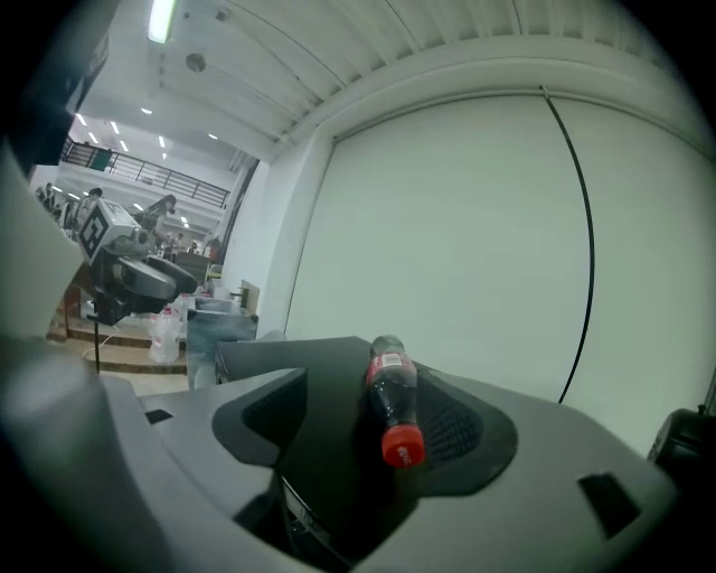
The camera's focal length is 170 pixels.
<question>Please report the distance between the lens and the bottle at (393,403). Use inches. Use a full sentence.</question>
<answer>In camera coordinates, the bottle at (393,403) has a depth of 4 in.</answer>
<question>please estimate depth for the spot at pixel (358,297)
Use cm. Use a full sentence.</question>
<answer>From where the picture was taken, the spot at pixel (358,297) is about 93 cm away.</answer>
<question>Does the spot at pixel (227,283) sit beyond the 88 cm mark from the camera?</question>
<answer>yes</answer>
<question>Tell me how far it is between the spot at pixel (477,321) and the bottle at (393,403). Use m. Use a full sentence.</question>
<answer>The real-world distance between the spot at pixel (477,321) and the bottle at (393,403) is approximately 0.62 m.</answer>
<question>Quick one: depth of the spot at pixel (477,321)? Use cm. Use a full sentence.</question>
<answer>The spot at pixel (477,321) appears at a camera distance of 56 cm.</answer>
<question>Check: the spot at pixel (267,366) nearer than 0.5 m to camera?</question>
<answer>yes</answer>
